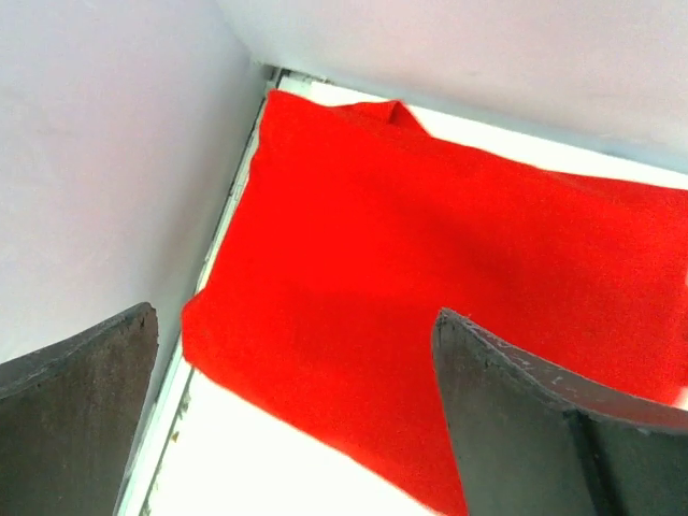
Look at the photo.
point-to-point distance the bright red cloth t-shirt at (461, 290)–the surface at (587, 344) (cm) = 7.4
the bright red cloth t-shirt at (461, 290) vs the surface at (83, 123) nearer camera = surface at (83, 123)
closer to camera (the surface at (79, 300) vs the surface at (189, 324)) = surface at (79, 300)
the surface at (421, 489) range from camera (cm) = 27.9
the surface at (587, 344) depth from viewpoint (cm) = 27.0
the surface at (420, 188) z distance from camera (cm) = 29.7
